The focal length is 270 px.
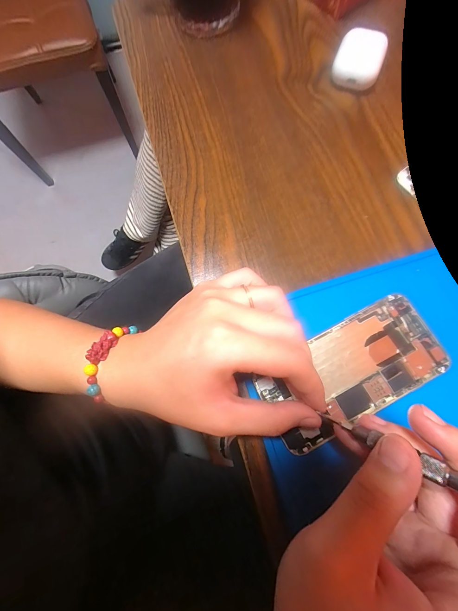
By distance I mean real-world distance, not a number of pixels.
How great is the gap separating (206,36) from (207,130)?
125 millimetres

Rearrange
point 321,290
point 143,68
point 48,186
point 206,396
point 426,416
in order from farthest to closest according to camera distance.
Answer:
point 48,186
point 143,68
point 321,290
point 206,396
point 426,416

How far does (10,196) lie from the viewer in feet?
3.897

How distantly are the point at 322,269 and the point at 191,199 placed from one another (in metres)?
0.132

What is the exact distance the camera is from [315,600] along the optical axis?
11.7cm

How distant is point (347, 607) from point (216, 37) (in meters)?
0.453

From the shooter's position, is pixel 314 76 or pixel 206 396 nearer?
pixel 206 396

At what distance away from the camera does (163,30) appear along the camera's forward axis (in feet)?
0.995

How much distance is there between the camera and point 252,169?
9.98 inches

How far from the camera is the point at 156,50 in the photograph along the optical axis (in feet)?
0.962

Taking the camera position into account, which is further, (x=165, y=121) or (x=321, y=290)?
(x=165, y=121)

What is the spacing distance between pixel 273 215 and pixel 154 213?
0.595m

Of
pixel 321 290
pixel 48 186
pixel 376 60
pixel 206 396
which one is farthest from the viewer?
pixel 48 186

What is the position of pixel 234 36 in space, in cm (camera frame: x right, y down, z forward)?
(0.6, -29.0, 29.3)

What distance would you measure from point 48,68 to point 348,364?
112.2 centimetres

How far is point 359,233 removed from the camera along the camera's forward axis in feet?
0.780

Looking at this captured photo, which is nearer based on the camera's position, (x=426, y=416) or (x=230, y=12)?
(x=426, y=416)

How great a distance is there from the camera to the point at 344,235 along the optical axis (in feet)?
0.778

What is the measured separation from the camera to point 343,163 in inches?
9.96

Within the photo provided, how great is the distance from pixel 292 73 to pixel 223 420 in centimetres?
33.8

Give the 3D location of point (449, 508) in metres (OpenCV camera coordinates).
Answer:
(0.107, 0.098, 0.132)

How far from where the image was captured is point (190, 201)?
24.8cm

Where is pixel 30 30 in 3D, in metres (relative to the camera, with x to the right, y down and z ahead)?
(-0.638, -0.882, 0.873)
